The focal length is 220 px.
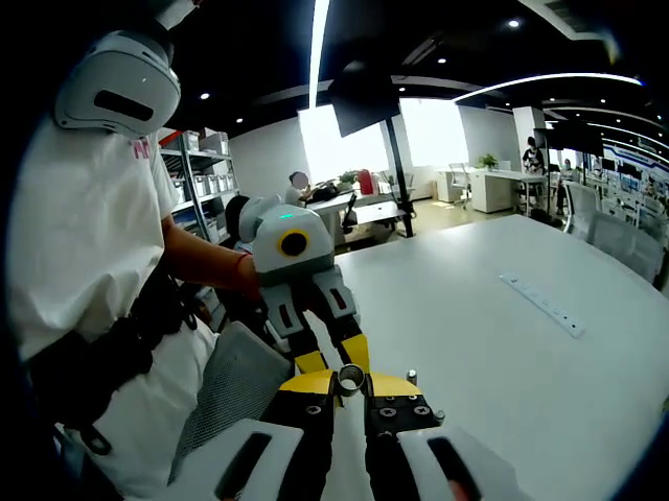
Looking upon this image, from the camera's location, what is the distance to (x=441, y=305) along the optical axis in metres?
0.485

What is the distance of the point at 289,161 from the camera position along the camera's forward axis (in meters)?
3.925

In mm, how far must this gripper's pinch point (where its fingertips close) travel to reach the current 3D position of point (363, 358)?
35

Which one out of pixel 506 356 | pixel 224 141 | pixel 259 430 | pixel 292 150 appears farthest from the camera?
pixel 292 150

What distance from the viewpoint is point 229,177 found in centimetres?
287.3

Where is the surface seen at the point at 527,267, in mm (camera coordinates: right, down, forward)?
(563, -1, 514)

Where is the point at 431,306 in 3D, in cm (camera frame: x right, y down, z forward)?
(20.5, 9.1, 49.3)

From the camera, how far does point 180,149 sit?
59.68 inches

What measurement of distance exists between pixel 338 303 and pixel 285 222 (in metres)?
0.083

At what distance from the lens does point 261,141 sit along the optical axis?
371.3 centimetres

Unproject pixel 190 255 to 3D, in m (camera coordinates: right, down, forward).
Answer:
(-0.230, -0.019, 0.274)

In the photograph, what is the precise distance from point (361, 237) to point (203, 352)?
2912 millimetres

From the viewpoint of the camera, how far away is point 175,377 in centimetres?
15.4

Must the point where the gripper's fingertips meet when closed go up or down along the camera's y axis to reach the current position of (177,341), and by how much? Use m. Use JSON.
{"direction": "down", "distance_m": 0.020}

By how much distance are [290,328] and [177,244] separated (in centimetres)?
25.2

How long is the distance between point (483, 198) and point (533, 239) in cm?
325.9

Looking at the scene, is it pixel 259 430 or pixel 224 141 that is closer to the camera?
pixel 259 430

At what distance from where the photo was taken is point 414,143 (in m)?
4.047

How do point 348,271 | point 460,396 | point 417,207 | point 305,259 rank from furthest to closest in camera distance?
point 417,207 → point 348,271 → point 460,396 → point 305,259

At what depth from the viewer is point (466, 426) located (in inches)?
8.80

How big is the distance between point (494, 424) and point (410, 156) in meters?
4.896

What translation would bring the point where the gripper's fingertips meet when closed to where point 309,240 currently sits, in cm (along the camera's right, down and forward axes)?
(-3.4, -8.5, 6.5)

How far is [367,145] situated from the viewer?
3899 mm

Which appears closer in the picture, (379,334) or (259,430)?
(259,430)

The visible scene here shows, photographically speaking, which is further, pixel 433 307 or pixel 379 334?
pixel 433 307

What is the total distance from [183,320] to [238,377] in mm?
143

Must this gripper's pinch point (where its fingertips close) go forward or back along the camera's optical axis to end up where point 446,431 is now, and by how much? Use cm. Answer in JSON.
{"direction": "back", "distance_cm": 7.2}
